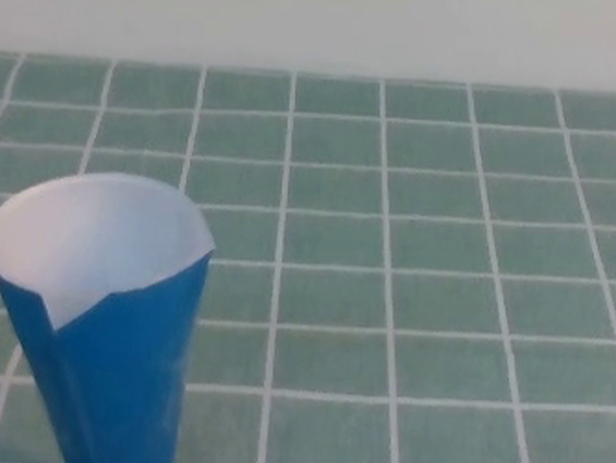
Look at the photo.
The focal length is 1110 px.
Prompt: From where this photo was taken, how far away is point (342, 456)?
Response: 371 mm

Prompt: From where this photo was taken, how far away is point (425, 218)?
Response: 476 mm

Prompt: From where this photo was taken, how far away is point (262, 216)?
Response: 470 mm

Prompt: From where this photo was taken, how far away is point (358, 443)?
Response: 376 mm

